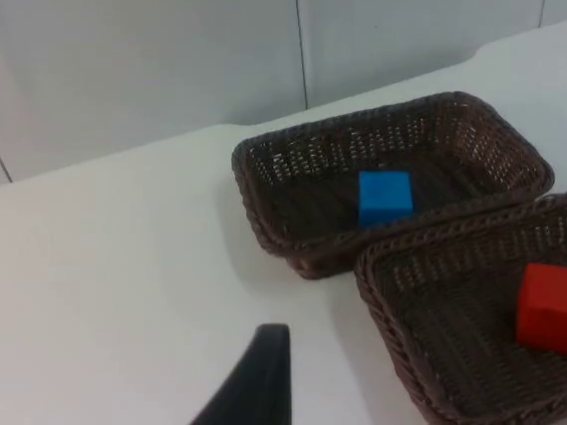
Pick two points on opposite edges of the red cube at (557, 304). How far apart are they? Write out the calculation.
Actual size ≈ 6.7 cm
Opposite edges: (549, 349), (564, 267)
Apparent size = √((564 − 549)² + (349 − 267)²) = 83 px
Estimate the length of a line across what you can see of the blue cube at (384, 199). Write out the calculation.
Actual size ≈ 5.2 cm
Opposite edges: (358, 199), (413, 199)
Apparent size = 413 − 358 = 55 px
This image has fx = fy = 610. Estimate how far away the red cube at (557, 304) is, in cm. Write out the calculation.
Depth = focal length × actual size ÷ apparent size = 610 × 6.7 ÷ 83 = 49.2 cm
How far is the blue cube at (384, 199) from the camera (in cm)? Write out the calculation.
Depth = focal length × actual size ÷ apparent size = 610 × 5.2 ÷ 55 = 57.7 cm
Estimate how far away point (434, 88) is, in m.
0.855
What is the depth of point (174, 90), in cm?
77.4
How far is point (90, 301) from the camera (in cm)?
59.4
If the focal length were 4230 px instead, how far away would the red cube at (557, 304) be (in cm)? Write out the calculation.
Depth = focal length × actual size ÷ apparent size = 4230 × 6.7 ÷ 83 = 341.5 cm
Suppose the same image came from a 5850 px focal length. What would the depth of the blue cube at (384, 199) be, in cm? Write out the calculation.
Depth = focal length × actual size ÷ apparent size = 5850 × 5.2 ÷ 55 = 553.1 cm
